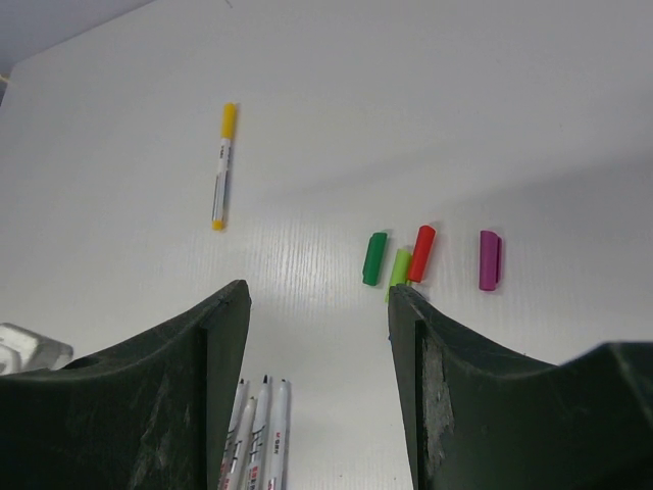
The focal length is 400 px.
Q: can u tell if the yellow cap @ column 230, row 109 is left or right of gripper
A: Left.
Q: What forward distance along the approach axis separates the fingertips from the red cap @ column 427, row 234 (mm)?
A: 112 millimetres.
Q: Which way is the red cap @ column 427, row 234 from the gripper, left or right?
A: Right.
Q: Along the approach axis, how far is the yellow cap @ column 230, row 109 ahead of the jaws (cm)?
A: 30.2 centimetres.
